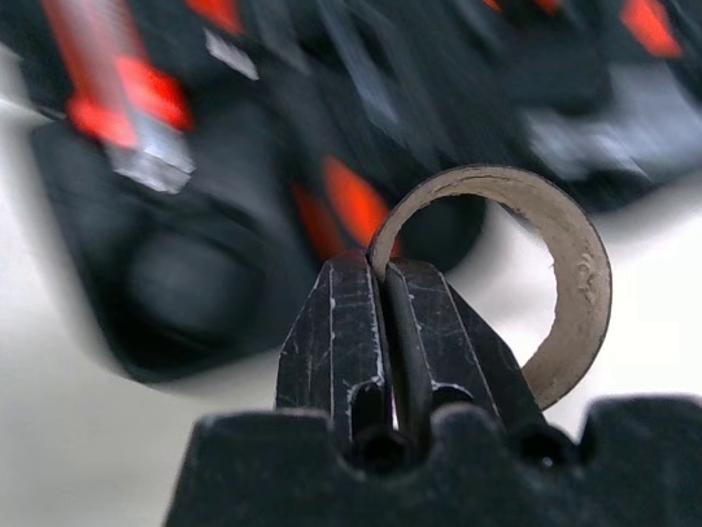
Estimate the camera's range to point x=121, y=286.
161 mm.
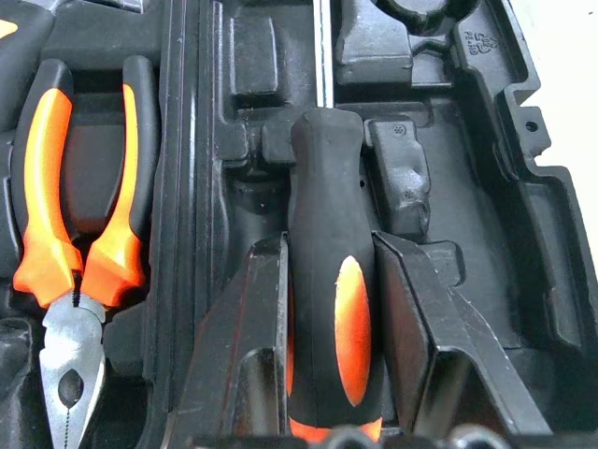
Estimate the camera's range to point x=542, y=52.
190 mm.
